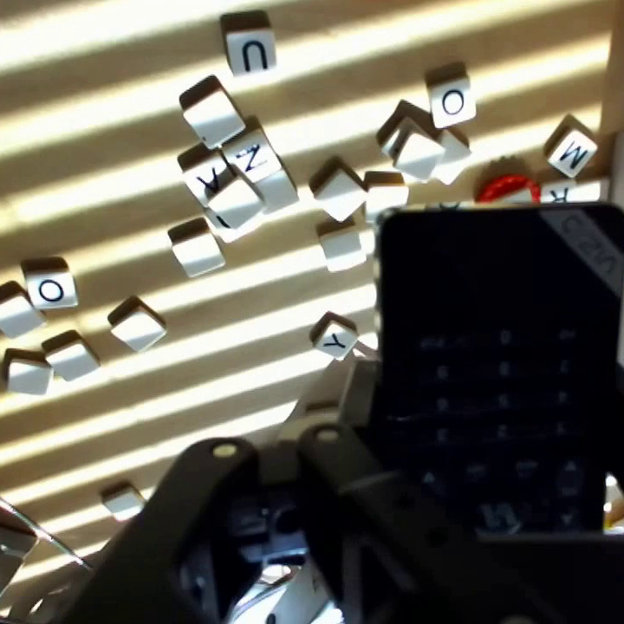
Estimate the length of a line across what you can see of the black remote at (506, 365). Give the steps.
True span ≈ 5.3 cm
Opposite edges: (381, 360), (615, 371)
Span in pixels = √((615 − 381)² + (371 − 360)²) = 234 px
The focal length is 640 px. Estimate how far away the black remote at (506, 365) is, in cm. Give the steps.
Depth = focal length × true span / span in pixels = 640 × 5.3 / 234 = 14.5 cm
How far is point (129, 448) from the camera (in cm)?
35.7
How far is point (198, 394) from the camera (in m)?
0.347
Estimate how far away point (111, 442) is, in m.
0.352
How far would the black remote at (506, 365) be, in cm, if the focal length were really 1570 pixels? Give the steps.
Depth = focal length × true span / span in pixels = 1570 × 5.3 / 234 = 35.6 cm
